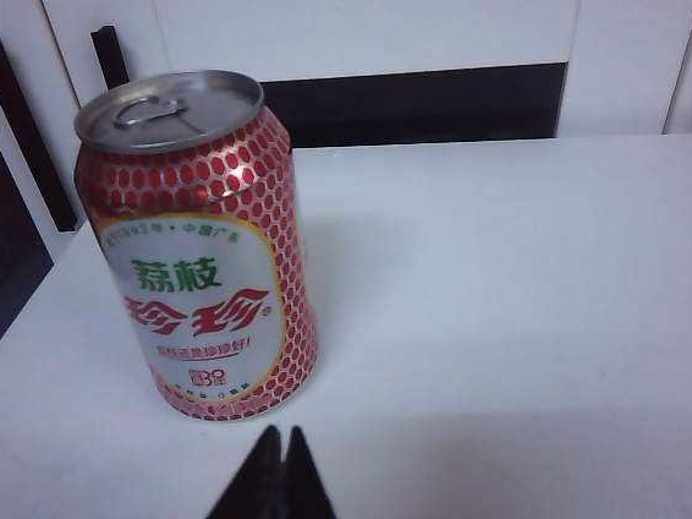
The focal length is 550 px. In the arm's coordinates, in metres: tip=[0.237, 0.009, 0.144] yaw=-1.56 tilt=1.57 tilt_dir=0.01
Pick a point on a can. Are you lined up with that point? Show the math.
Can: pixel (185, 179)
Going straight down, the gripper lands: below the image
Offset right in the image ≈ -0.029 m
Offset up in the image ≈ 0.068 m
Image right, in the arm's axes = (cos(yaw), sin(yaw)) = (cos(-1.56), sin(-1.56)) = (0.011, -1.000)
Image up, in the arm's axes = (-sin(yaw), cos(yaw)) = (1.000, 0.011)
Move = offset right × image right + offset up × image up = -0.029 × (0.011, -1.000) + 0.068 × (1.000, 0.011) = (0.068, 0.030) m
New position = tip + move = (0.237, 0.009) + (0.068, 0.030) = (0.305, 0.039) m
Length of the move = √(0.068² + 0.030²) = 0.074 m
Lined up (within 0.02 m)? 0.074 ≥ 0.02, so no
